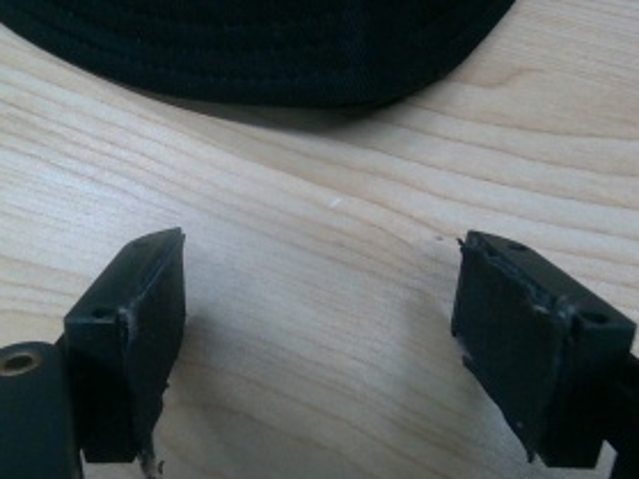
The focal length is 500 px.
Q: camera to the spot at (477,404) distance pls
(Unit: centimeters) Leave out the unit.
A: 10.4
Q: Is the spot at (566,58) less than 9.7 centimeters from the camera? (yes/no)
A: no
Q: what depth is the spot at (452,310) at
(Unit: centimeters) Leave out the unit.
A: 11.4
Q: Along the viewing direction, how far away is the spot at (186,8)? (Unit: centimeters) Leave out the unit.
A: 13.6
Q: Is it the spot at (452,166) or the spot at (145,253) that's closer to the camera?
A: spot at (145,253)
